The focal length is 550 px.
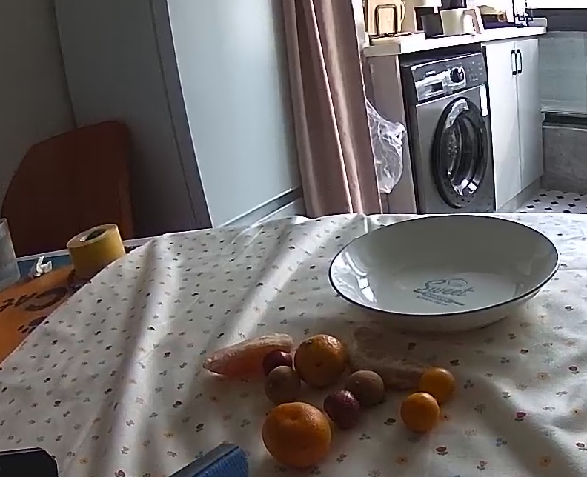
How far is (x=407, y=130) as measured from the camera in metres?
1.833

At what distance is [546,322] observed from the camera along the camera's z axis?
0.410 m

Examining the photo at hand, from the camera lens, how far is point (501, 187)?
7.873ft

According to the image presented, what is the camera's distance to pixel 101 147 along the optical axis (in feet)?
4.359

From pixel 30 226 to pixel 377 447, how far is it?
1296 millimetres

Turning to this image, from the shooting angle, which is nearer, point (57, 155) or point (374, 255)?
point (374, 255)

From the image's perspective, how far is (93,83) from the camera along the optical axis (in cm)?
139.0

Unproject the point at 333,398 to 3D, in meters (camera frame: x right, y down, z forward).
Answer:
(0.025, 0.104, 0.352)

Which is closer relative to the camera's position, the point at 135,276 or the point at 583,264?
the point at 583,264

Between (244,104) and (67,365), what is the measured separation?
927 mm

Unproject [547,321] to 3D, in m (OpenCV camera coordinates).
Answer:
(0.205, 0.065, 0.413)

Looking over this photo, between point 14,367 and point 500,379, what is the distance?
1.590 feet

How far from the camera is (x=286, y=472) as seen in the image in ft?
1.059

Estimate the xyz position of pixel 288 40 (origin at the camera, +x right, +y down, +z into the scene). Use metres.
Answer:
(-0.031, -0.513, 1.377)

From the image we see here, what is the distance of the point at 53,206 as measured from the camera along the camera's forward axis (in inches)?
52.87

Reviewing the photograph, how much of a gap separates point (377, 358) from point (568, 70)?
2800 mm

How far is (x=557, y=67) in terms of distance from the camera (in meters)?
2.644

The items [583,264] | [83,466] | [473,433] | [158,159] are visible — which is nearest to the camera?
[473,433]

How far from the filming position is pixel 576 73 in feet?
8.505

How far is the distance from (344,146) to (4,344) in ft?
3.503

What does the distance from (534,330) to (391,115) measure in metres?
1.485

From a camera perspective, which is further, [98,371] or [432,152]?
[432,152]

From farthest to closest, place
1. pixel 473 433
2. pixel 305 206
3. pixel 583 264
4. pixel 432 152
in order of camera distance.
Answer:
pixel 432 152 > pixel 305 206 > pixel 583 264 > pixel 473 433
